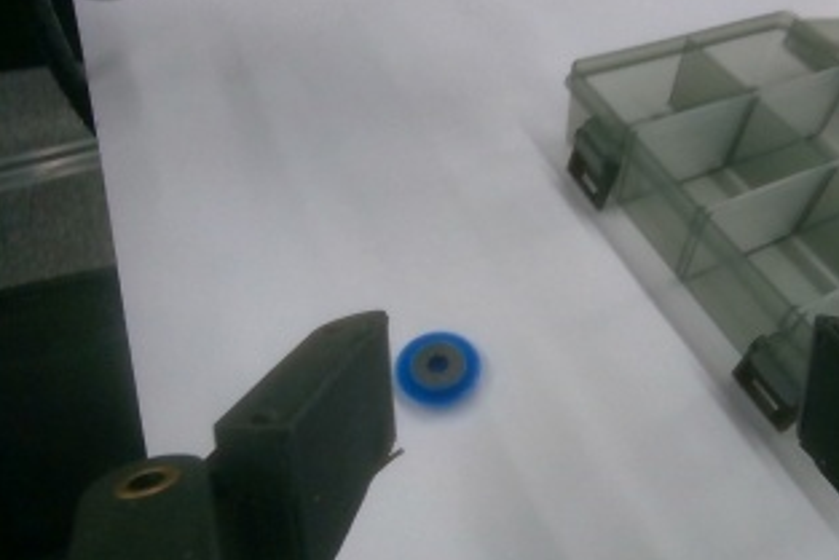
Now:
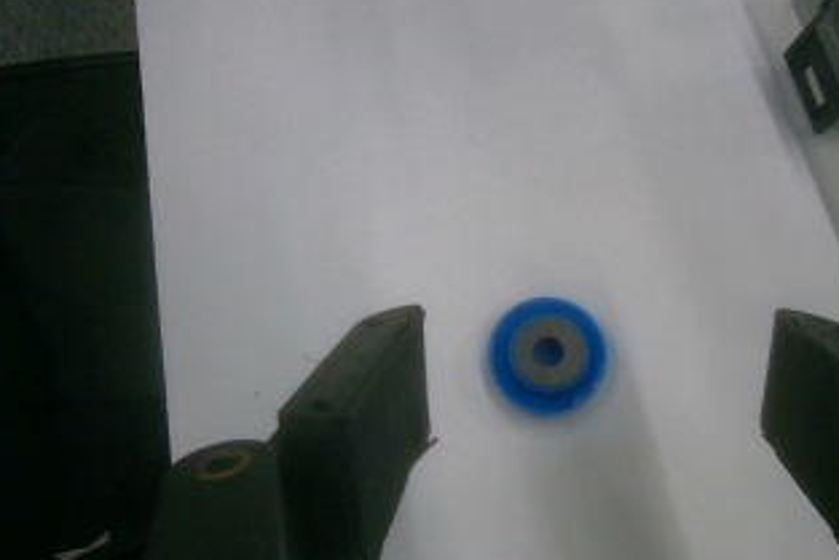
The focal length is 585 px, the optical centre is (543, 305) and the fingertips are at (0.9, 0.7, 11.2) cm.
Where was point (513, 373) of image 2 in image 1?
[412, 380]
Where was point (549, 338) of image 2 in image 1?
[438, 355]
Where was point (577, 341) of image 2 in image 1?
[458, 356]
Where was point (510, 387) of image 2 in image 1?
[410, 389]
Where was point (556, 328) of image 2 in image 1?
[443, 349]
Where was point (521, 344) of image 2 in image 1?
[418, 360]
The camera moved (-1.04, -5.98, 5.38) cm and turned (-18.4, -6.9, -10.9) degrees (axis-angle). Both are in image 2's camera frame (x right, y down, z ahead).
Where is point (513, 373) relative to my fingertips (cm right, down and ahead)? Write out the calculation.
Same point in image 1: (412, 380)
Lens distortion: small
Without the rotation = (412, 380) rotated by (18.4, 6.9, 10.9) degrees = (489, 172)
Parallax in y = 172 - 373 = -201 px
Pixels from centre = 172 - 305 = -133 px
Depth = (focal length * move down - pixels from centre * move ahead) / parallax = (585 * (-5.98) - (-133) * 5.38) / (-201) = (-3498.3 - (-715.54)) / (-201) = -2782.76 / (-201) = 13.8 cm
Right of the camera = (x - centre x) * depth / focal length = (513 - 543) * 13.8 / 585 = -0.7 cm
Down from the camera = (y - centre y) * depth / focal length = (373 - 305) * 13.8 / 585 = 1.6 cm
From the fingertips = (right, down, depth) - fingertips = (-0.7, 1.6, 13.8) - (0.9, 0.7, 11.2) = (-1.6, 0.9, 2.6) cm
Between the fingers? no
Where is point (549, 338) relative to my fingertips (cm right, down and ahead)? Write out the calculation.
Same point in image 1: (438, 355)
Lens distortion: small
Without the rotation = (438, 355) rotated by (18.4, 6.9, 10.9) degrees = (518, 151)
Parallax in y = 151 - 338 = -187 px
Pixels from centre = 151 - 305 = -154 px
Depth = (focal length * move down - pixels from centre * move ahead) / parallax = (585 * (-5.98) - (-154) * 5.38) / (-187) = (-3498.3 - (-828.52)) / (-187) = -2669.78 / (-187) = 14.3 cm
Right of the camera = (x - centre x) * depth / focal length = (549 - 543) * 14.3 / 585 = 0.1 cm
Down from the camera = (y - centre y) * depth / focal length = (338 - 305) * 14.3 / 585 = 0.8 cm
From the fingertips = (right, down, depth) - fingertips = (0.1, 0.8, 14.3) - (0.9, 0.7, 11.2) = (-0.8, 0.1, 3.1) cm
Between the fingers? no
